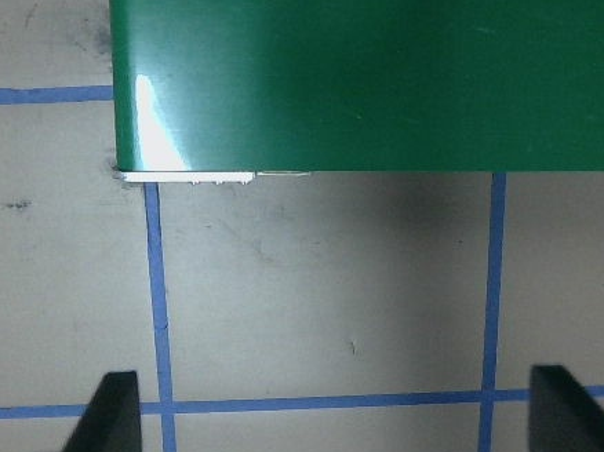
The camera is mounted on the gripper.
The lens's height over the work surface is 43 centimetres.
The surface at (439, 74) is 7 centimetres above the work surface.
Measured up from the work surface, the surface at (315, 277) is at 0 centimetres.
